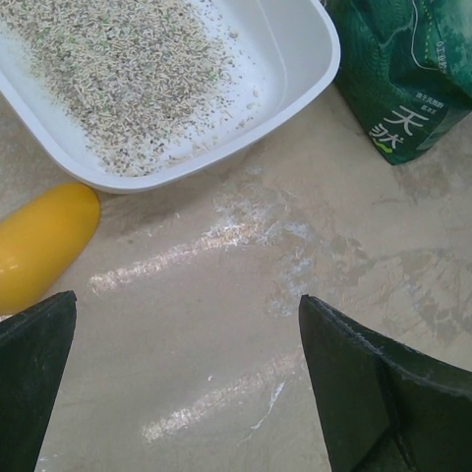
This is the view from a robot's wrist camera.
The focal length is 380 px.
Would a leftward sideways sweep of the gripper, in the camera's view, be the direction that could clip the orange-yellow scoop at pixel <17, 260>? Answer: yes
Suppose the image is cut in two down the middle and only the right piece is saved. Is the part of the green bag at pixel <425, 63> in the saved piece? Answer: yes
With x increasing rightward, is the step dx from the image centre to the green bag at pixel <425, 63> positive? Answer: yes
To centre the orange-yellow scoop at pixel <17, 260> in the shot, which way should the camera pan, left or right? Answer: left
